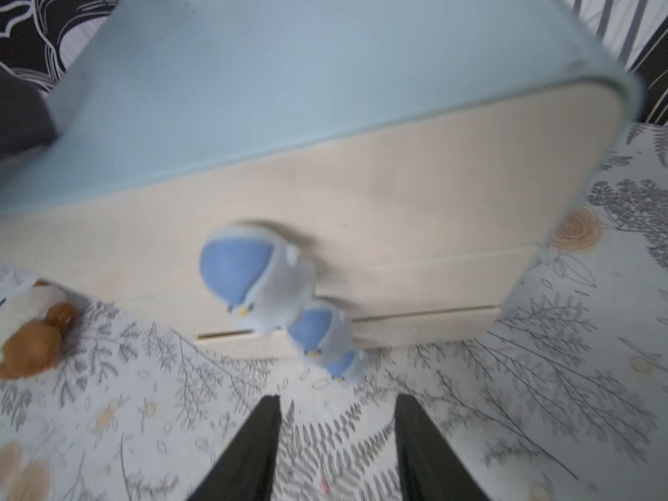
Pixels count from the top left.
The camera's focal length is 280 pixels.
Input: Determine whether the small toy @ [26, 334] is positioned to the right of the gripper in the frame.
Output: No
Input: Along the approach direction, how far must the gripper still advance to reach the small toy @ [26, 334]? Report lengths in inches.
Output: 4.8 in
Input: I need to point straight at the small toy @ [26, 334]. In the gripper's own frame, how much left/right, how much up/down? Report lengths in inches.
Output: Left: 10.7 in and down: 3.2 in
